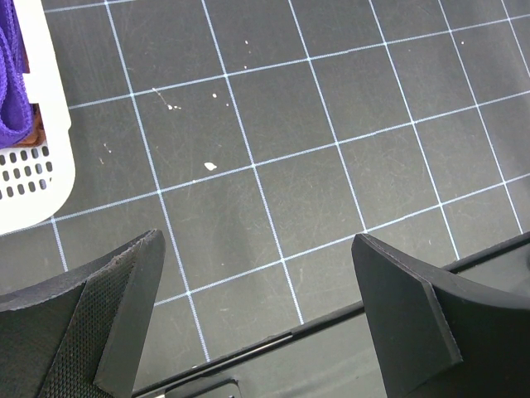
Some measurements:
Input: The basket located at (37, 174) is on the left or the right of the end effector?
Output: Going by the photo, left.
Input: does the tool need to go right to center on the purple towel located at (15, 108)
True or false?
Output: false
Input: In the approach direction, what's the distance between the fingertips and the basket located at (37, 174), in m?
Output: Around 0.137 m forward.
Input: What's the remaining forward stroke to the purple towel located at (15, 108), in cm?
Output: Approx. 13.5 cm.
